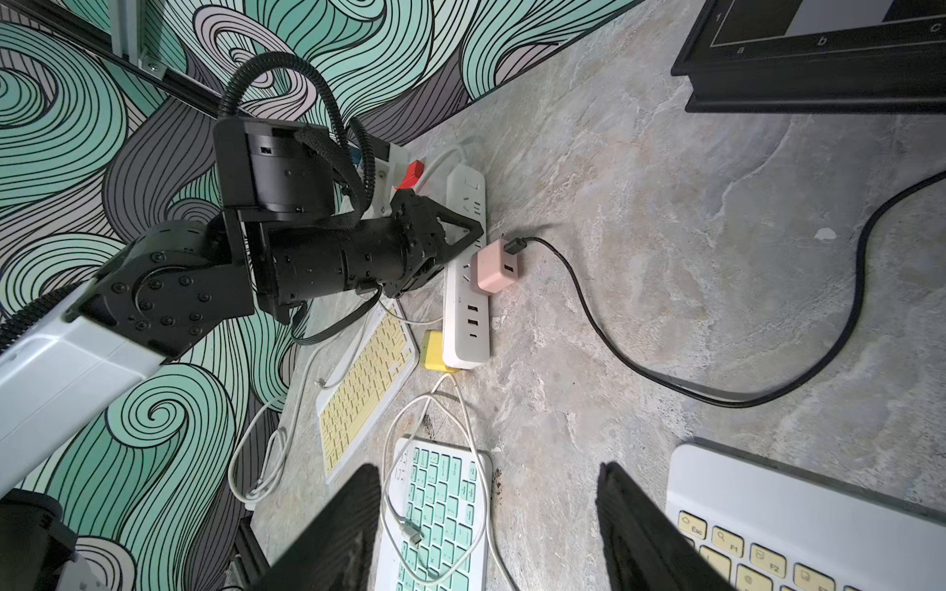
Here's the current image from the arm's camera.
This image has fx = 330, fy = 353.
distance from fingertips to the yellow keyboard located at (774, 565)	185mm
the pink charger located at (496, 267) along-axis offset from the gripper tips	241mm
lateral correction for the pink charger located at (496, 267)	right
